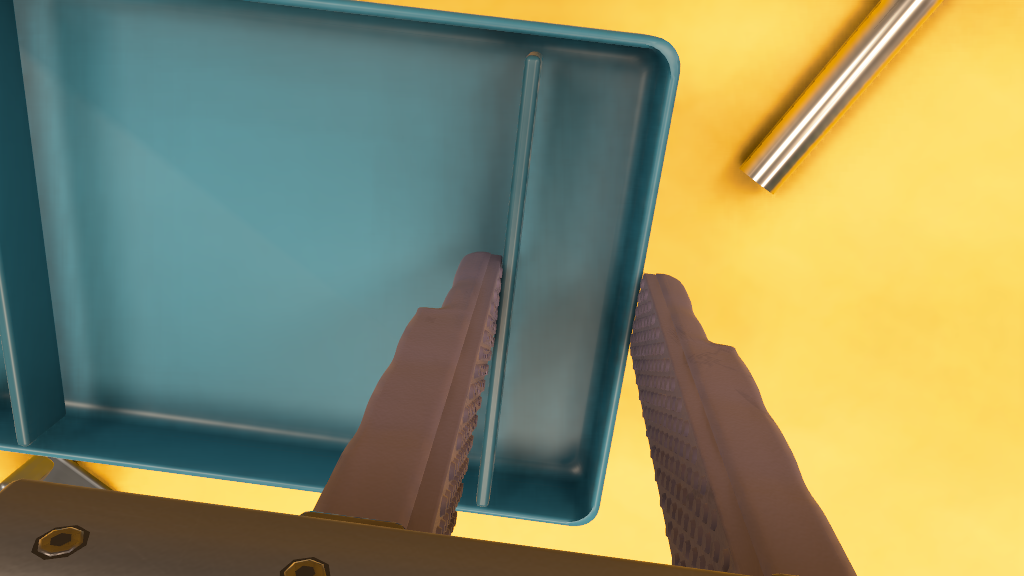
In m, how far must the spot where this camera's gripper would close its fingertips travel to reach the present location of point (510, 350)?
0.038

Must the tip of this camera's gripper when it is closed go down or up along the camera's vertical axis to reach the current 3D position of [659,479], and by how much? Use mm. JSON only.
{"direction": "down", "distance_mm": 34}

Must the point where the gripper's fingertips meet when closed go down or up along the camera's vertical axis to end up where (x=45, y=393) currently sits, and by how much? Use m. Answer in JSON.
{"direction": "down", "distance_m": 0.030}

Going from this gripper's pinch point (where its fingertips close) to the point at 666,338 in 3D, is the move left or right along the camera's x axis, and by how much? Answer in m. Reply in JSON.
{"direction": "right", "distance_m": 0.018}

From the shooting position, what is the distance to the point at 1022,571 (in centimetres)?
33.0

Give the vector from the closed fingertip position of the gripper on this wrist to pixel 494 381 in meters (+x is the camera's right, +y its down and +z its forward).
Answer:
(-0.021, 0.023, 0.001)

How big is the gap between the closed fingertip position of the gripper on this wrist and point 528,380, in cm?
4.4

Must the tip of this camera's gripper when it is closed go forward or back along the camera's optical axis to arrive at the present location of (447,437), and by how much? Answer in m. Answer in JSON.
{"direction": "back", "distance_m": 0.093}

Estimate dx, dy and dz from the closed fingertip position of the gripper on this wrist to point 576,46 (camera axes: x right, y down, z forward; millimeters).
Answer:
(2, -72, -5)

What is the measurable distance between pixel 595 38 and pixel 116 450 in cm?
19.9

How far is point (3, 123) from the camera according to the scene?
0.658 ft

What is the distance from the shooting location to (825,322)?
0.969 ft

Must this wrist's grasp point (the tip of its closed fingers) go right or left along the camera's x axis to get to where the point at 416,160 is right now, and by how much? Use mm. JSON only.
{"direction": "left", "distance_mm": 45}

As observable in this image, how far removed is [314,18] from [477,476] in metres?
0.153

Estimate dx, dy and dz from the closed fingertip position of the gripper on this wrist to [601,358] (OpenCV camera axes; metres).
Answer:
(0.013, 0.019, 0.028)

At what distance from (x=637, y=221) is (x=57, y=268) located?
0.619 feet

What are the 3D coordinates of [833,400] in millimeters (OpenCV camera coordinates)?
(136, 48, 307)

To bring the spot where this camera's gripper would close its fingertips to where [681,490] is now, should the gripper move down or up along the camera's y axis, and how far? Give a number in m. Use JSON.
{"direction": "down", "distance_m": 0.031}

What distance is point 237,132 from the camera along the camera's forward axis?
0.218 metres

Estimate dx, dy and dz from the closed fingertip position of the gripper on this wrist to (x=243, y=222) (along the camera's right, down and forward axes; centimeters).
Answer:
(-10.1, -2.5, 2.1)
